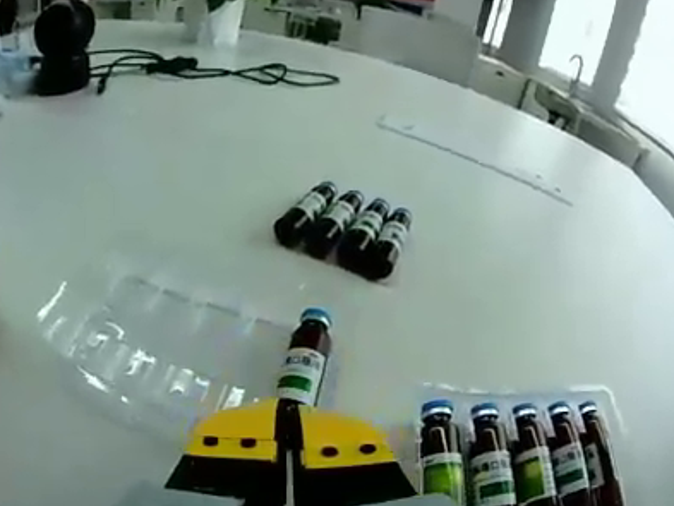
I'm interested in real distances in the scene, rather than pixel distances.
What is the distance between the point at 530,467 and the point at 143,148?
0.365m

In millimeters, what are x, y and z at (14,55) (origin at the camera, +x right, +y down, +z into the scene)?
(-540, -329, 359)

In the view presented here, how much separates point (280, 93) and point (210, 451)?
1.629ft

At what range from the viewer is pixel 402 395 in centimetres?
16.6

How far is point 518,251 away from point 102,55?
2.612 ft

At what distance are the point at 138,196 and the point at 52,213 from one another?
0.068 meters

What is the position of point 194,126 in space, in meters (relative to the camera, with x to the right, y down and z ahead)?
(-0.148, -0.133, 0.343)

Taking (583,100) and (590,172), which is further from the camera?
(583,100)

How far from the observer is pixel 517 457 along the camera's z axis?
0.131m

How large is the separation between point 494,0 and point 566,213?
6072 millimetres

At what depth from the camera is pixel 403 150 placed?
0.407 meters

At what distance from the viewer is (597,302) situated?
0.263 meters

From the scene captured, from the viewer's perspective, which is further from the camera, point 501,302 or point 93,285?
point 501,302

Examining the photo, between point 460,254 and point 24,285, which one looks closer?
point 24,285

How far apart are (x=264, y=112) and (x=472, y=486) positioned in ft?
1.373

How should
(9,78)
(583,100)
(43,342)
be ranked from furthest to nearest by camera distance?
(583,100), (9,78), (43,342)

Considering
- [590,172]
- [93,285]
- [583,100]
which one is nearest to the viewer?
[93,285]

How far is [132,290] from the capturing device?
6.80 inches

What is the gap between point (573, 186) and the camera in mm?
493

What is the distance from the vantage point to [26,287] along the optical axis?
0.148 metres

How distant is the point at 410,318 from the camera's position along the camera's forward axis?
0.681ft

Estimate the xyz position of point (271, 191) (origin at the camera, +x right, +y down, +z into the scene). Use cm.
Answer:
(-5.0, -4.8, 27.7)

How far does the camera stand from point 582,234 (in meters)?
0.362
